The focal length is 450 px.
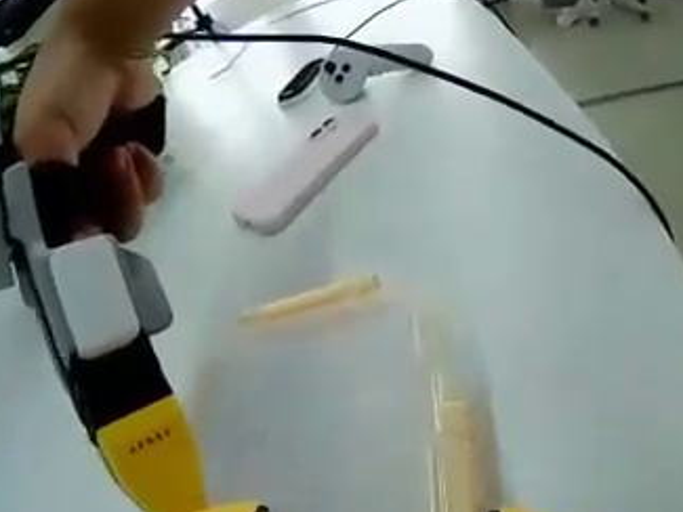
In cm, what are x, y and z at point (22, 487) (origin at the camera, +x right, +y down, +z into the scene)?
(-31.7, 20.8, 30.1)

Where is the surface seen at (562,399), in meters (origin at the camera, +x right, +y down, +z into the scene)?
(0.096, 0.062, 0.170)

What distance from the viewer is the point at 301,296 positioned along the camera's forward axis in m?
0.291

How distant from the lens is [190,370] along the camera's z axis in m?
0.295

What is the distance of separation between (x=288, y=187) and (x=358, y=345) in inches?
7.43

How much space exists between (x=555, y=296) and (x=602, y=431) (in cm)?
7.7

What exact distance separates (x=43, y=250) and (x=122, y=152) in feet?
0.265

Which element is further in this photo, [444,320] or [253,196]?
[253,196]

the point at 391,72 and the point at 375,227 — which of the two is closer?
the point at 375,227

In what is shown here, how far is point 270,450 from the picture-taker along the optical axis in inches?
8.65

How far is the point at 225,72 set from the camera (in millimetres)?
991

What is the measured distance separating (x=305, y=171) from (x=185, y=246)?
0.468ft

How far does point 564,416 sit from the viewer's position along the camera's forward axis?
6.47 inches

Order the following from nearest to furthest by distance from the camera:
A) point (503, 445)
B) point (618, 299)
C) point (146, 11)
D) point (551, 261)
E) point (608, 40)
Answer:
point (146, 11) < point (503, 445) < point (618, 299) < point (551, 261) < point (608, 40)

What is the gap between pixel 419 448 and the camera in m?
0.185

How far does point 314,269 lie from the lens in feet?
1.005

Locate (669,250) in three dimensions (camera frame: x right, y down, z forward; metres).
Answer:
(0.175, -0.008, 0.192)

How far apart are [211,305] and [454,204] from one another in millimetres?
197

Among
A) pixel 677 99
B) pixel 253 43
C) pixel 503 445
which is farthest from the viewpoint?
pixel 677 99

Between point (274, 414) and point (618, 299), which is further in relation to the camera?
point (274, 414)

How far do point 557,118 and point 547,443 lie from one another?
0.257 meters

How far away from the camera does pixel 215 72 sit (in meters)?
1.064

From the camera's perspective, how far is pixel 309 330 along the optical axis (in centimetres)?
26.8
